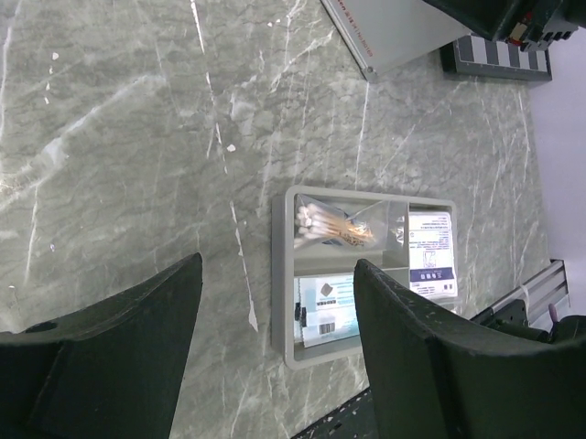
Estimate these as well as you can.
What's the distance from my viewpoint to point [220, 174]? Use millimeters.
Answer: approx. 283 mm
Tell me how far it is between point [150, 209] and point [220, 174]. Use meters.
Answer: approx. 0.061 m
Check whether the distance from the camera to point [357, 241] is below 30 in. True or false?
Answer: true
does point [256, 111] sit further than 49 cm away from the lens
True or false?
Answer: false
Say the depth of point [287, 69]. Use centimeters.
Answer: approx. 32.4 cm
